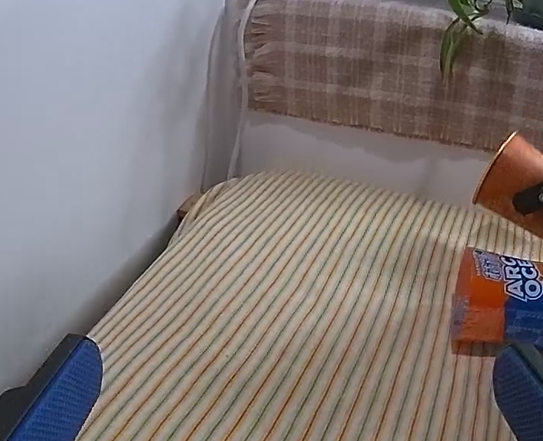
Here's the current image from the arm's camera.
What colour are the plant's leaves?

Green

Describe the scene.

A surface covered in striped fabric sits beside a pale wall, with a fringed plaid cloth hanging over a ledge behind it and some green leaves above. On the right are an orange and blue package with white lettering and a tilted copper-orange cup-like object. Two blue gripper fingers show at the bottom corners.

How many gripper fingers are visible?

Two

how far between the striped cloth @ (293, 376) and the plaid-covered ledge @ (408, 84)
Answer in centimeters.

~31.8 cm

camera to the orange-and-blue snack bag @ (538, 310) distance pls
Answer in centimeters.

~26.6 cm

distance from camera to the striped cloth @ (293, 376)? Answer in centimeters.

~28.3 cm

